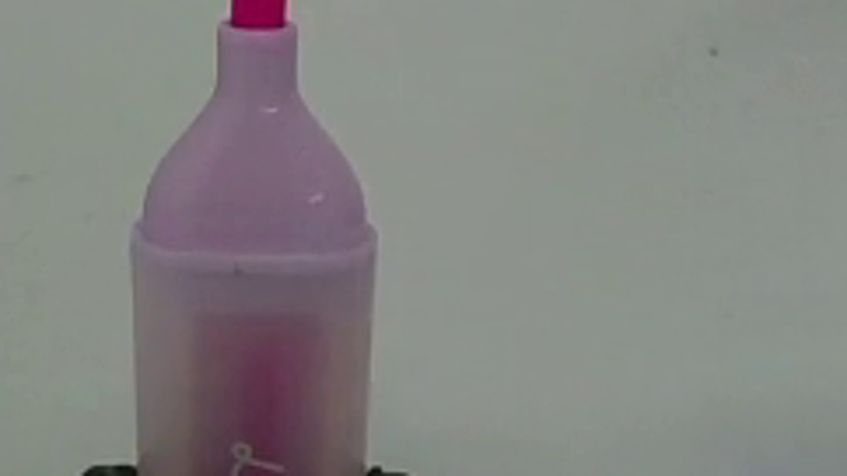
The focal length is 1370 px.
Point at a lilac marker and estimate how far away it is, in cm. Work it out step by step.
Position in the image: (257, 239)
Opposite edges: (138, 416), (365, 416)
Size in the image = 365 - 138 = 227 px
True size ~ 2.2 cm
Depth = focal length * true size / size in the image = 1370 * 2.2 / 227 = 13.3 cm
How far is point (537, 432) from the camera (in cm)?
34.4
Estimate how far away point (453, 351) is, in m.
0.352
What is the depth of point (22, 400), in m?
0.394
